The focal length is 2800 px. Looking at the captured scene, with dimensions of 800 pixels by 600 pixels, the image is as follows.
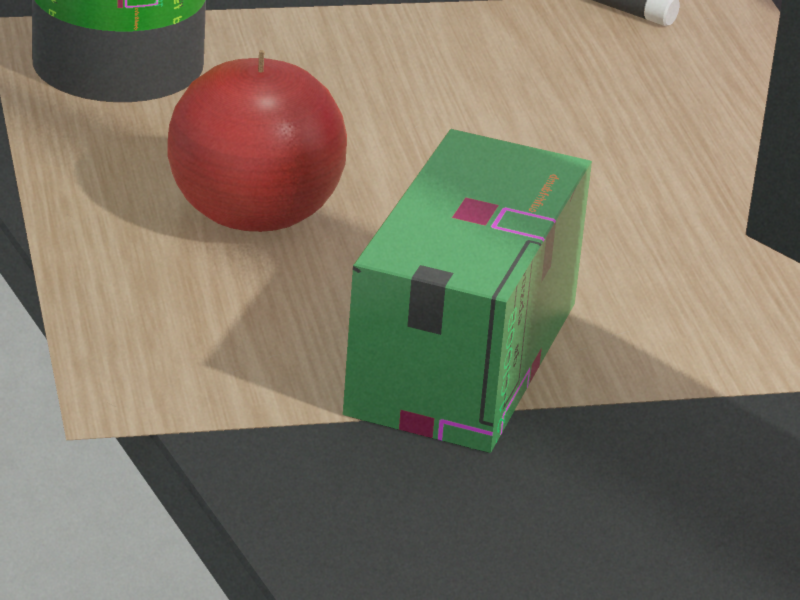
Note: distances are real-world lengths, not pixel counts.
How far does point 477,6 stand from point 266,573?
0.514m

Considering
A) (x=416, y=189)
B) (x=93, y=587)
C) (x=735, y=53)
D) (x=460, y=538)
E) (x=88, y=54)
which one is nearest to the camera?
(x=460, y=538)

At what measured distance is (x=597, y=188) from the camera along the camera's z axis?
1.364 meters

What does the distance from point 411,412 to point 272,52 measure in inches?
13.59

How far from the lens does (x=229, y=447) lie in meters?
1.162

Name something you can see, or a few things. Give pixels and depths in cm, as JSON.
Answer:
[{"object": "box", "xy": [465, 289], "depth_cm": 113.4}]

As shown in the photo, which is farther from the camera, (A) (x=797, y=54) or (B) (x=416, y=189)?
(B) (x=416, y=189)

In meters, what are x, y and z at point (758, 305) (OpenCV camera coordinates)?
(0.164, 0.003, 1.283)

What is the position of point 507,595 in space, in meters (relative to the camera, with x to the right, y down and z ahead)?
(0.042, 0.115, 1.092)

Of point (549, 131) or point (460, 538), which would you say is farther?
point (549, 131)

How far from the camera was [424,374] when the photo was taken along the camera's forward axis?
45.70 inches

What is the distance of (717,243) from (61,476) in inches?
47.69

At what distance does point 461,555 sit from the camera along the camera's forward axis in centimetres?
111.1

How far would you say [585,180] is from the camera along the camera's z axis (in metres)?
1.228

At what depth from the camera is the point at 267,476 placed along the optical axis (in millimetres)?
1147

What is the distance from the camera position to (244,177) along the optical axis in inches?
49.67

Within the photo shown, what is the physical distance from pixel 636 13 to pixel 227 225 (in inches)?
13.03

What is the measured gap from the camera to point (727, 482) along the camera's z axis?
1.165 meters
